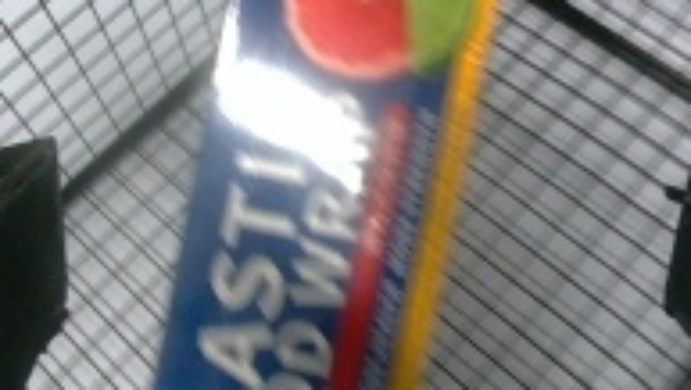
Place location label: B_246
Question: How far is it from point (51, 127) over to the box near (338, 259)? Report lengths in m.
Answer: 0.191 m

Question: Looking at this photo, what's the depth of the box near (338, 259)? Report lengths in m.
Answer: 0.152 m

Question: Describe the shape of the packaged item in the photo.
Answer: It is a long, rectangular box.

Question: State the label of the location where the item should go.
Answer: B_246

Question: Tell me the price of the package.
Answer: Can't tell from the photo.

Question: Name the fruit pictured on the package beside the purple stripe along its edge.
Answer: The stripe along the package's edge is yellow-orange, not purple, and the fruit pictured looks like a cut red one, possibly watermelon or grapefruit.

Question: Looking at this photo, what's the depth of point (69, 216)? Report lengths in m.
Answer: 0.288 m

